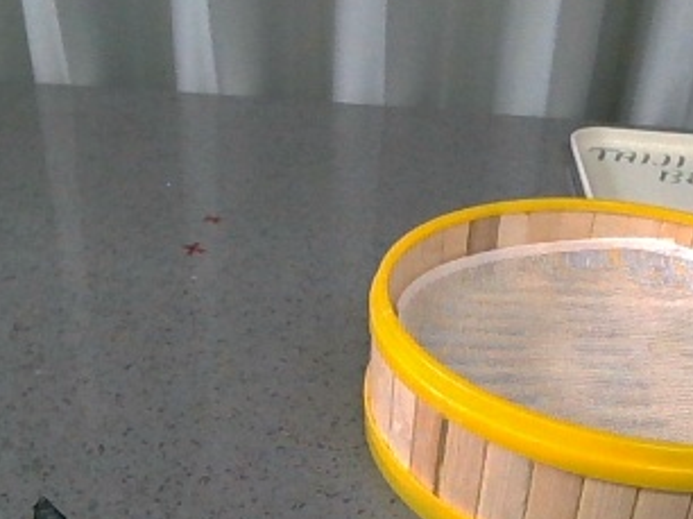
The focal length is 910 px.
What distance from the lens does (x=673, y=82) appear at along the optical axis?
0.812m

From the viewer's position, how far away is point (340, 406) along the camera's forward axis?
406mm

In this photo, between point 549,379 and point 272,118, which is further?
point 272,118

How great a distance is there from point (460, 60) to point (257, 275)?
1.320ft

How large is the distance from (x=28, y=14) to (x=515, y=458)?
70.2cm

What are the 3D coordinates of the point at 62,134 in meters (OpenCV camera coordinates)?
(-0.226, -0.097, 0.748)

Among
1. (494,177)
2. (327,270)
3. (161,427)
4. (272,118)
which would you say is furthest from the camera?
(272,118)

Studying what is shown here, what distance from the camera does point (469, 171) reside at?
0.704 meters

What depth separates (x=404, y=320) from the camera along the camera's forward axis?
0.389 metres

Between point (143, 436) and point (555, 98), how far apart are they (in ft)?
1.835

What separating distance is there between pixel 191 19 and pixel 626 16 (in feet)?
1.248

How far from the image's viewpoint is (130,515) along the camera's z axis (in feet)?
1.104

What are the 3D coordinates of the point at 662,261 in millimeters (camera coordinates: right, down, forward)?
(161, 1, 460)

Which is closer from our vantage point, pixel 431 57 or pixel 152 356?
pixel 152 356

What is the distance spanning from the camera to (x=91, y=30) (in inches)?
33.59

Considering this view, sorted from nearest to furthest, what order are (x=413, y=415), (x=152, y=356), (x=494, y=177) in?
(x=413, y=415)
(x=152, y=356)
(x=494, y=177)

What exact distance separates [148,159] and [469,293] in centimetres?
34.9

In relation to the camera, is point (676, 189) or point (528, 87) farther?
point (528, 87)

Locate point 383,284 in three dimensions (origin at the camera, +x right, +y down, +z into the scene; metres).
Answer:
(0.016, 0.011, 0.378)

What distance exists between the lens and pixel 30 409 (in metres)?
0.399

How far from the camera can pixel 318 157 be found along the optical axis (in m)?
0.719

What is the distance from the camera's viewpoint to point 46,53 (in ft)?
2.803

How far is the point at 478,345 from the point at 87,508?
17.9 centimetres
